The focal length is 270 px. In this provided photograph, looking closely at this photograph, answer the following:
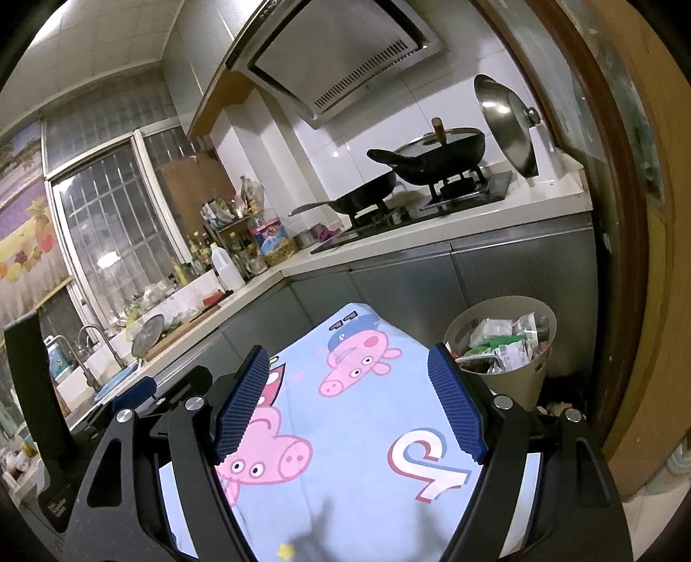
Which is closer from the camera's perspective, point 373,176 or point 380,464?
point 380,464

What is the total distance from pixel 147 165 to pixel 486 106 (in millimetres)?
1786

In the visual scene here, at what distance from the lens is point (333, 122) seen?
3.857ft

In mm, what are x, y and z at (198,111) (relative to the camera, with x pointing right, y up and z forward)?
(-867, 993, 1121)

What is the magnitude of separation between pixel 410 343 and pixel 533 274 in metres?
0.34

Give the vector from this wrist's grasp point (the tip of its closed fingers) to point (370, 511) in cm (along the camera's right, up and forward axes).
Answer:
(2.4, -21.9, 8.8)

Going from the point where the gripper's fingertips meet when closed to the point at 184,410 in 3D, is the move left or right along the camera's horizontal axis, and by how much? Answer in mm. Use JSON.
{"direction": "left", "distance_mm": 56}

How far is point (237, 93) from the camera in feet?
3.78

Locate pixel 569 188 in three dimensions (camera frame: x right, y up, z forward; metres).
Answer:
(0.460, 0.197, 0.386)

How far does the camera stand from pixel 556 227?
42.1 cm

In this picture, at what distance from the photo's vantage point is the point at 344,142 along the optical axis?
1212mm

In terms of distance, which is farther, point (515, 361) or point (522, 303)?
point (522, 303)

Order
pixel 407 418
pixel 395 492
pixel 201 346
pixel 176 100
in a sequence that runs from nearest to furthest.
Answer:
pixel 395 492
pixel 407 418
pixel 201 346
pixel 176 100

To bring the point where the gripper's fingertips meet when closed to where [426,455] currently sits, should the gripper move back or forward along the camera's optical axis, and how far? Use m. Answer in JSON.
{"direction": "forward", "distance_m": 0.131}

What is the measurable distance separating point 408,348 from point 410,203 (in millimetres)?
756

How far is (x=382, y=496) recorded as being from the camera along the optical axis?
0.758 feet

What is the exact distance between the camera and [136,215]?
129.2 cm

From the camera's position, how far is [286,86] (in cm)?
92.9

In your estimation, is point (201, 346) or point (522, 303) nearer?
point (522, 303)

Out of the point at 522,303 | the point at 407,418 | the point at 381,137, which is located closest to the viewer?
the point at 407,418

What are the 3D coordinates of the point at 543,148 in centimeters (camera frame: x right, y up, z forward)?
(45.9, 31.8, 44.2)

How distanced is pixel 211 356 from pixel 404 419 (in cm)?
82.9

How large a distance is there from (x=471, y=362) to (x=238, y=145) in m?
1.56

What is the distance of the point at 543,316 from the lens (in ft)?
1.28

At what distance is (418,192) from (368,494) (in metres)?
1.14

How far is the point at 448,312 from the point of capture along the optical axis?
2.350 feet

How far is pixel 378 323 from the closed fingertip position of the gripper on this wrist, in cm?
44.3
